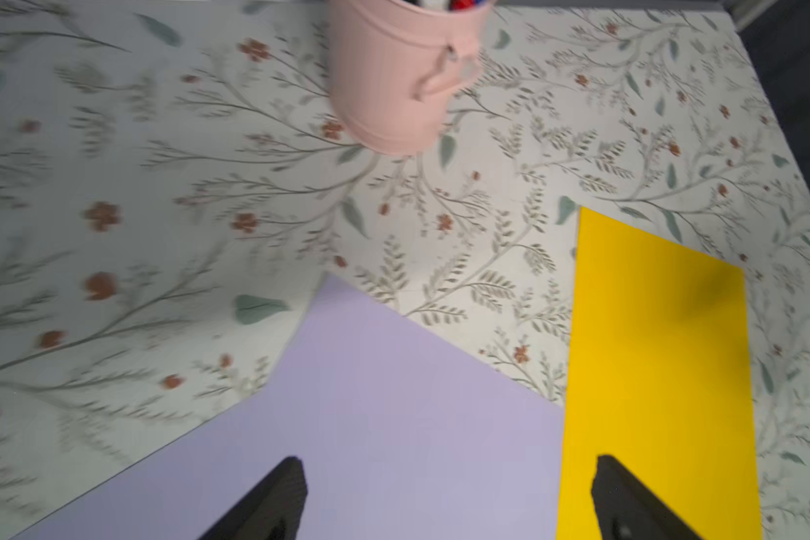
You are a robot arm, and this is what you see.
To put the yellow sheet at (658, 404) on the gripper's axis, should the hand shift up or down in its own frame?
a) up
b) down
b)
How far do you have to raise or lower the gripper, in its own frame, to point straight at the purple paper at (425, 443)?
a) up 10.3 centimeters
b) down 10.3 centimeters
b)
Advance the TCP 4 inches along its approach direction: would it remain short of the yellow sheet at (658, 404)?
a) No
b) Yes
b)
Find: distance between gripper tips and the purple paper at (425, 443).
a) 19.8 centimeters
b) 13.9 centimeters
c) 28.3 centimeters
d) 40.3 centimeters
b)
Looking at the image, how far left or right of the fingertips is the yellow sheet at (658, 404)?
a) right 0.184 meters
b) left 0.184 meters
a)
